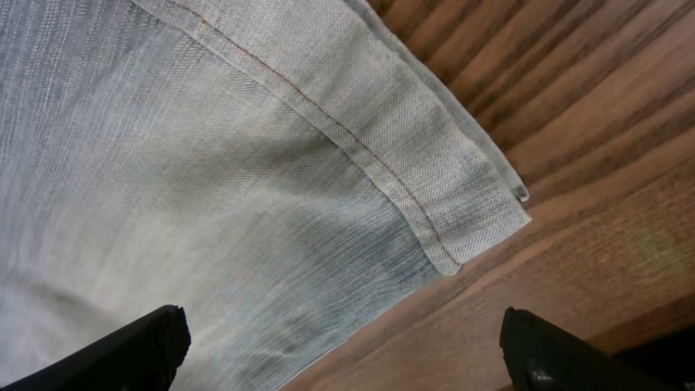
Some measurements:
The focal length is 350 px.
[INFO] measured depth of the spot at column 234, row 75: 10.9 centimetres
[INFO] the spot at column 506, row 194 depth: 12.0 centimetres
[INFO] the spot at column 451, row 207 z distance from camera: 12.6 centimetres
